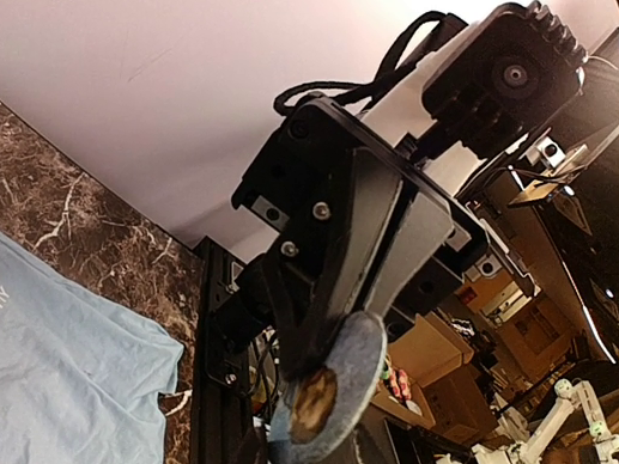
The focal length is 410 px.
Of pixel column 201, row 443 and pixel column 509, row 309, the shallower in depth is pixel column 201, row 443.
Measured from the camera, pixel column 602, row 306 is 4.177 m away.
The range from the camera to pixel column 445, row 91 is 0.124 m.
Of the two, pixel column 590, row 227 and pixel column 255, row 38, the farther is pixel column 590, row 227.
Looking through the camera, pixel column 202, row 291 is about 0.578 m away.
